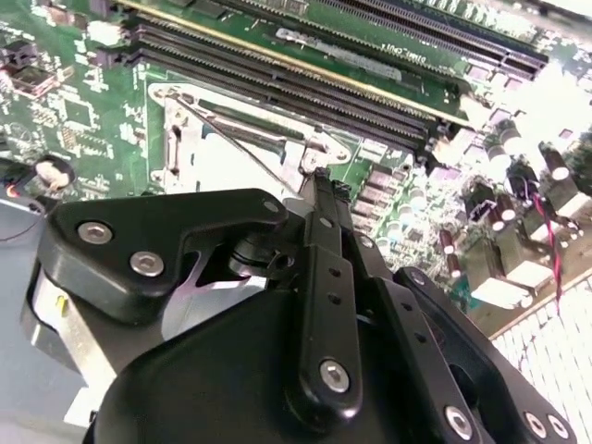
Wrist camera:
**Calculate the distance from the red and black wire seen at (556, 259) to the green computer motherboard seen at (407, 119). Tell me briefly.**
8.6 cm

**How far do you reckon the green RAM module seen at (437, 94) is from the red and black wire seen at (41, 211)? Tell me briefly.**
Estimated: 25.2 cm.

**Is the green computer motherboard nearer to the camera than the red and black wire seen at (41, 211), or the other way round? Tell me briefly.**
The nearer one is the green computer motherboard.

